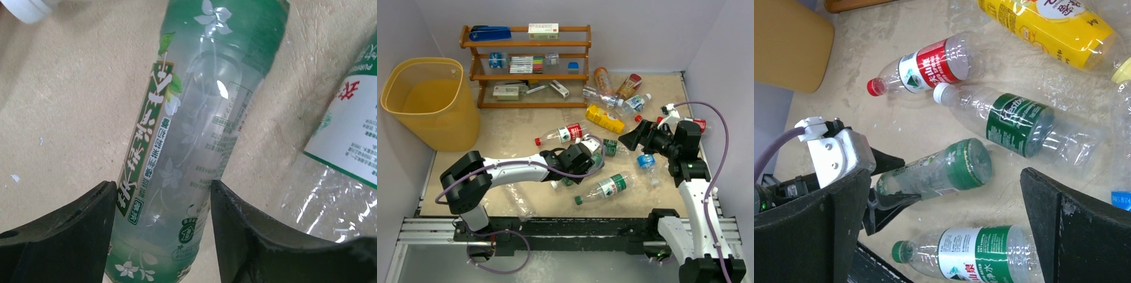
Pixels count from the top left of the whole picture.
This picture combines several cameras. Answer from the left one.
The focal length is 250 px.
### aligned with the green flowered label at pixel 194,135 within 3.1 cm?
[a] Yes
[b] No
b

